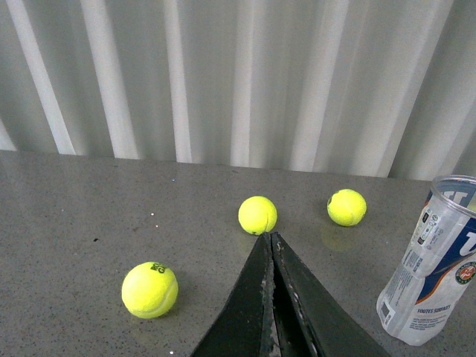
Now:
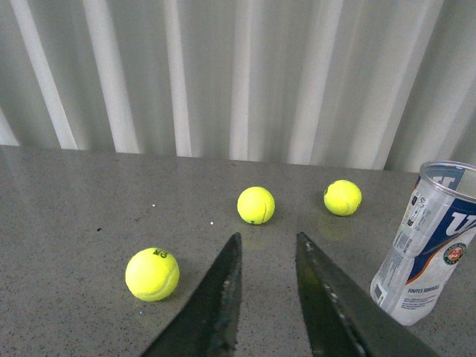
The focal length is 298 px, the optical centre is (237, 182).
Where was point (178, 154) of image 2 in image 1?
[178, 160]
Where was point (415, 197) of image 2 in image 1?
[426, 214]
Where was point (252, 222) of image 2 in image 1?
[253, 233]
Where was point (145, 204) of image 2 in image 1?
[143, 212]
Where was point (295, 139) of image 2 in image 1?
[298, 145]
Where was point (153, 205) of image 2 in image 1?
[152, 214]
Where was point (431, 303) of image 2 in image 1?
[441, 323]
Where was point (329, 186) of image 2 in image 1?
[333, 195]
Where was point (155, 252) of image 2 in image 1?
[152, 267]
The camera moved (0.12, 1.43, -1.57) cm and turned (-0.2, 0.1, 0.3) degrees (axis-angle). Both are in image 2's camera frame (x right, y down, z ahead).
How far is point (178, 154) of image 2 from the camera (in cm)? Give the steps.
In image 1: (178, 160)
Lens distortion: small
Corrected for the turn = (178, 160) rotated by (0.2, -0.1, -0.3) degrees = (177, 159)
Disparity in y = 159 - 154 = 5 px, too small to triangulate
Depth by eye ≈ 76.0 cm
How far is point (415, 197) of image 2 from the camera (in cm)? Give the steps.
In image 1: (426, 214)
Lens distortion: small
Corrected for the turn = (426, 214) rotated by (0.2, -0.1, -0.3) degrees = (425, 212)
Disparity in y = 212 - 197 = 15 px
Pixels from centre = 212 - 182 = 30 px
Depth = (focal length · move down - pixels from centre · move ahead) / disparity = (298 · 1.43 - 30 · (-1.57)) / 15 = (426.14 - (-47.1)) / 15 = 473.24 / 15 = 31.5 cm
